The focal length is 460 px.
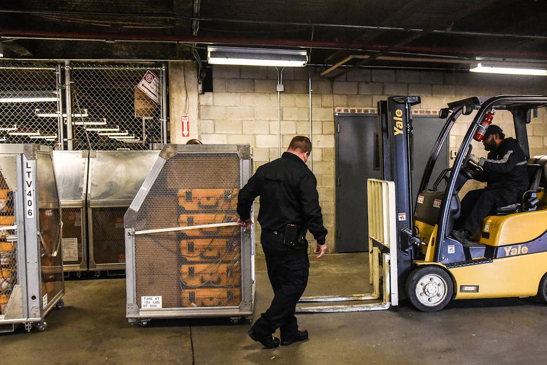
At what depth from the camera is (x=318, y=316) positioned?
5062mm

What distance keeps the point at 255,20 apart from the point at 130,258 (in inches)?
167

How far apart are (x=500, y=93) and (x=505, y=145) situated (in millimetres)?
4589

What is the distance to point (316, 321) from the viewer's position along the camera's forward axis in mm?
4894

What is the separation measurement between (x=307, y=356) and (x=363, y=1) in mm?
4929

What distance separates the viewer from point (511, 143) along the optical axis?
525cm

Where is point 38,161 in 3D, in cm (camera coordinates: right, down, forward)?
(-234, -21, 463)

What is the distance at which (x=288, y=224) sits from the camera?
4.01 m

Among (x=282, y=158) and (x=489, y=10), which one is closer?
(x=282, y=158)

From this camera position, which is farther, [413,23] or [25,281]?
[413,23]

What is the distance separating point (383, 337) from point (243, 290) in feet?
4.76

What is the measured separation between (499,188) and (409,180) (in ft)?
3.37

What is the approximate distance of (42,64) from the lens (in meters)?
8.08

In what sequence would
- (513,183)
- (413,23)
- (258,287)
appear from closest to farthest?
(513,183)
(258,287)
(413,23)

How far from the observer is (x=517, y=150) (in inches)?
205

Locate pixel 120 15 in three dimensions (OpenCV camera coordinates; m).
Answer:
(-1.85, -2.02, 5.67)

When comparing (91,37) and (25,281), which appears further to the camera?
(91,37)

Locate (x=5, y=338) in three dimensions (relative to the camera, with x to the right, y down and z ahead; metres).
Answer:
(-2.62, 1.52, 4.48)

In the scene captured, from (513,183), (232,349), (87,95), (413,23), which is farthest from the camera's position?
(87,95)

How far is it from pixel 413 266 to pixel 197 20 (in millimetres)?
4157

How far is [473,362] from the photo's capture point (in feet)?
12.5

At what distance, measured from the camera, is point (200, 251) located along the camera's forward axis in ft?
15.3

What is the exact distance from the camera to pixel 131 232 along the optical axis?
15.1 feet
